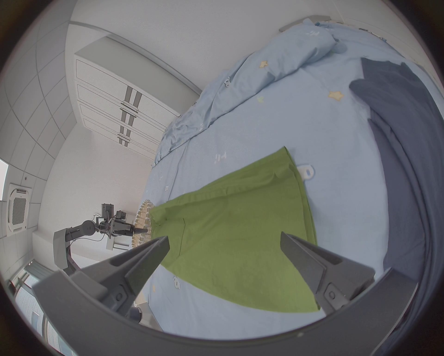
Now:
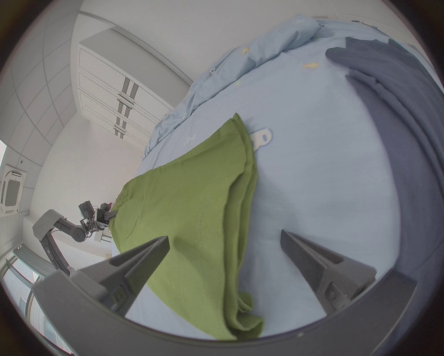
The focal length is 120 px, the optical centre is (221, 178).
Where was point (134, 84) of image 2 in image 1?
[137, 92]
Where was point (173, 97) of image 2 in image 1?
[178, 103]
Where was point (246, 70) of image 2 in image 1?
[266, 83]
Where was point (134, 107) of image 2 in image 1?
[139, 115]
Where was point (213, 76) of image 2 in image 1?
[230, 88]
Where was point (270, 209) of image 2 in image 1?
[319, 229]
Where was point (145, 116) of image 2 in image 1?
[150, 124]
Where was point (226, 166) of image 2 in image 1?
[283, 198]
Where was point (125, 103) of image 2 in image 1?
[129, 112]
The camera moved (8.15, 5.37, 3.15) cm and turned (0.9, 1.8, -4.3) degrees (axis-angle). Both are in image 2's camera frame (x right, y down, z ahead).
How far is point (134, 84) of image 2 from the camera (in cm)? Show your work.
In image 1: (137, 92)
Lens distortion: too large to triangulate
Depth: about 86.0 cm
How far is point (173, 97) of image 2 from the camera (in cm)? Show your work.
In image 1: (178, 103)
Lens distortion: too large to triangulate
Depth: about 112.9 cm
